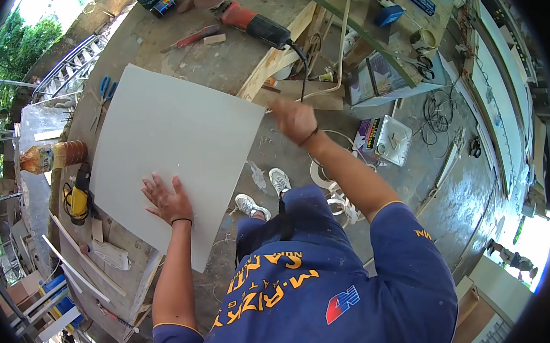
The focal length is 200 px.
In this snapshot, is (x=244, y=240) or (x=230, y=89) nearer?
(x=230, y=89)

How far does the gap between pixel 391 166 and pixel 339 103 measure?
0.626 metres

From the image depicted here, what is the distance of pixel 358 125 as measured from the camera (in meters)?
1.262

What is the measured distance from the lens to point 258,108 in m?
0.417

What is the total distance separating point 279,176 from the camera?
1253mm

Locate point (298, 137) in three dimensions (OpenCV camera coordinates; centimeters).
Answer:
(4.9, -7.0, 40.0)

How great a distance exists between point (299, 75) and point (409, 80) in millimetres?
888

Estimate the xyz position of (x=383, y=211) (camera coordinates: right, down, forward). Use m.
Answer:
(0.186, 0.069, 0.290)

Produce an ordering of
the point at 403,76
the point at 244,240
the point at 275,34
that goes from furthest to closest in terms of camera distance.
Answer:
the point at 244,240 → the point at 403,76 → the point at 275,34

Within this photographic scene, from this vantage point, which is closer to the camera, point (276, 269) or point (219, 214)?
point (276, 269)

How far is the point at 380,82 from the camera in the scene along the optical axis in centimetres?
82.8

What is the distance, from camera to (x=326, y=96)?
47.56 inches

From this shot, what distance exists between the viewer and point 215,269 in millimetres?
1403

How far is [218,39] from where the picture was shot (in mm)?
392

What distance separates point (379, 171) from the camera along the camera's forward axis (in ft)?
4.188

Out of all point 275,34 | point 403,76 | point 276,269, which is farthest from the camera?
point 403,76

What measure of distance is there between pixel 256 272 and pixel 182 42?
575 mm

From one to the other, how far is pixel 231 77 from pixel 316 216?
0.438 metres

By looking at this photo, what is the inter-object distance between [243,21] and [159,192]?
1.536ft

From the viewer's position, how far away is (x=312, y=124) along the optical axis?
40.4 centimetres

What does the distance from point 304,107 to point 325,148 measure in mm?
96

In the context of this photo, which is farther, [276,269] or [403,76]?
[403,76]

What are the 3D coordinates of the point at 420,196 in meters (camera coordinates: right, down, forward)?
(1.309, 0.231, 1.376)
